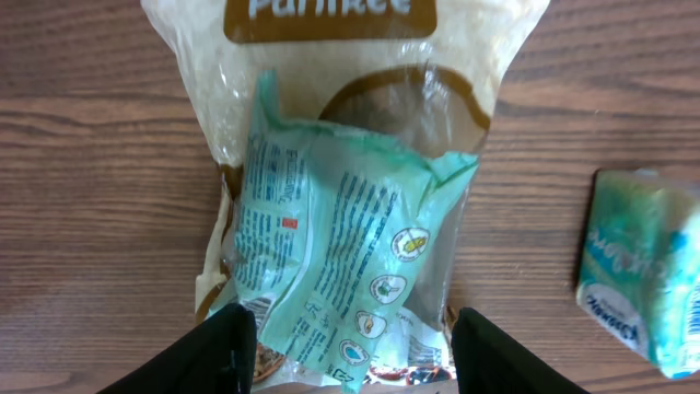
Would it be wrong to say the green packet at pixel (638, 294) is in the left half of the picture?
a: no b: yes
b
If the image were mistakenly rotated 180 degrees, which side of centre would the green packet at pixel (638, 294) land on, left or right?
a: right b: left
b
